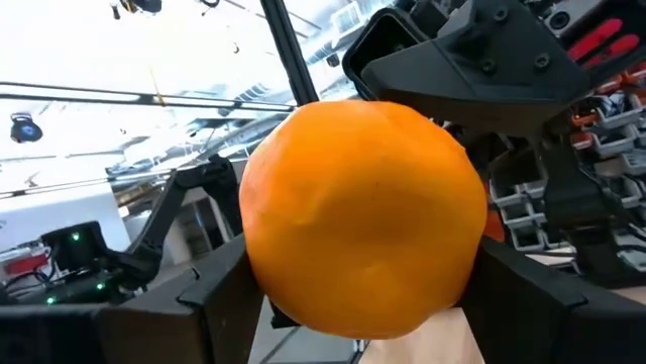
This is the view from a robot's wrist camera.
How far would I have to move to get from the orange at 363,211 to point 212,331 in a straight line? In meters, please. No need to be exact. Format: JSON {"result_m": 0.04}
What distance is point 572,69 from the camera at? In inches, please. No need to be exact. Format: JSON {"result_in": 5}
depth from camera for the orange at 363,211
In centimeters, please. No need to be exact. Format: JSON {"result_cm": 7}
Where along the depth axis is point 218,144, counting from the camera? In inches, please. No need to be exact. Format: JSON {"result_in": 198}
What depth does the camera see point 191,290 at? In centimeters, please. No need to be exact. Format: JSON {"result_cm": 7}
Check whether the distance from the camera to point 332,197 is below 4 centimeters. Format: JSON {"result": false}
